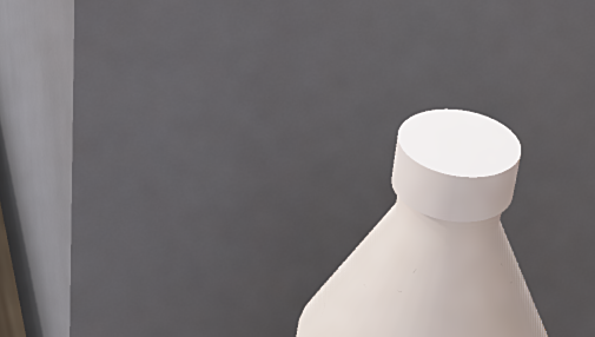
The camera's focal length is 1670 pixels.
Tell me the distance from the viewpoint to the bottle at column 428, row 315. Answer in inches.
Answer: 16.0
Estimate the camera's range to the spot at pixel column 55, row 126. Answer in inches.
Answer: 20.0
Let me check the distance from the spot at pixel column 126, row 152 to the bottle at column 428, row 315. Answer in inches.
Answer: 4.5
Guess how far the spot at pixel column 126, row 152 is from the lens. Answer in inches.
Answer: 18.8
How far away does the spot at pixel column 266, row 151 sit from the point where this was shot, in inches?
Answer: 19.3
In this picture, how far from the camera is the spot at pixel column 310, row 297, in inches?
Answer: 20.8
